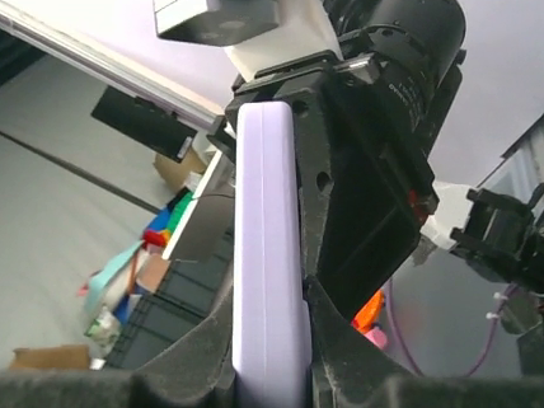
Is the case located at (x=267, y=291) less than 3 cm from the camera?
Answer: no
